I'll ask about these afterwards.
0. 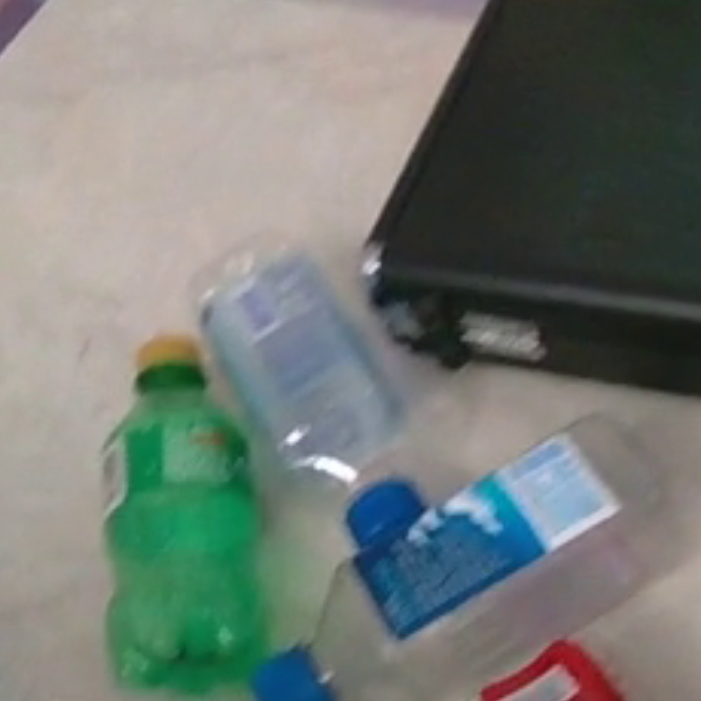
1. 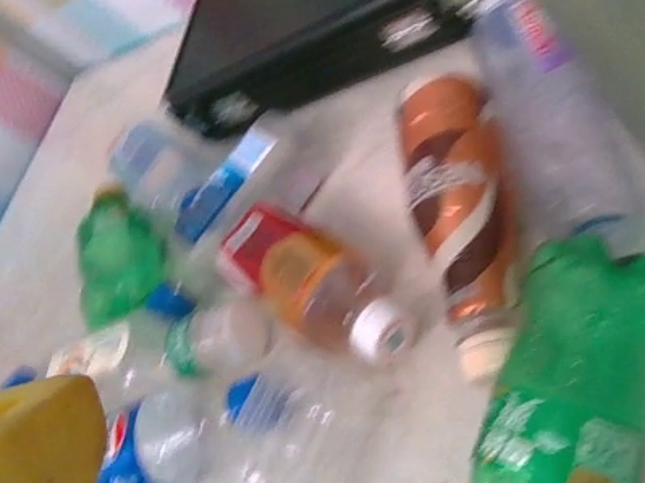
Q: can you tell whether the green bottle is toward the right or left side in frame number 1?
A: left
